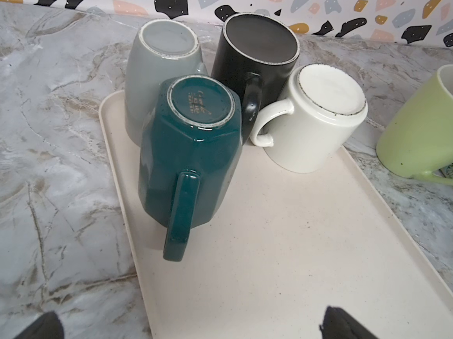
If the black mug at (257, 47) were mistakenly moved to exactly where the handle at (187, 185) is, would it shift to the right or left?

left

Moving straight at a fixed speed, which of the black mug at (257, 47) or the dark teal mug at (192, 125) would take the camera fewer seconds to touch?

the dark teal mug

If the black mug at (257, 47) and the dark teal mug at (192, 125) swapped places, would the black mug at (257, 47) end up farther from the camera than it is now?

no

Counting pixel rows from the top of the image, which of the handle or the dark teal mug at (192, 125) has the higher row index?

the handle

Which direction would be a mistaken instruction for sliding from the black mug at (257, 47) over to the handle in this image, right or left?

right

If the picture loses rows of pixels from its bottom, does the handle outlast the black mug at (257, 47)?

no

